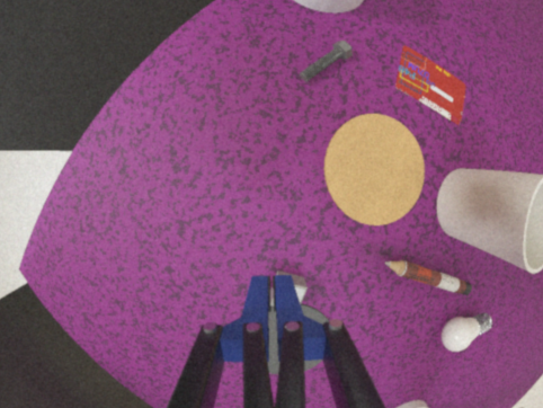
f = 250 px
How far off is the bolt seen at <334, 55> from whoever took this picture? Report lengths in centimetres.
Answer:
around 18.1 cm
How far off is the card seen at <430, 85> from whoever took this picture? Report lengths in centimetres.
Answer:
around 19.5 cm
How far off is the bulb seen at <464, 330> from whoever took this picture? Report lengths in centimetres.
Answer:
around 19.5 cm
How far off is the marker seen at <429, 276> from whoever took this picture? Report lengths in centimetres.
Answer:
around 20.5 cm
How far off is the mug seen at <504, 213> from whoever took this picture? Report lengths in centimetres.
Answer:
around 12.3 cm
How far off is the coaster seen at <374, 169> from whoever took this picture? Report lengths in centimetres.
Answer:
around 20.2 cm
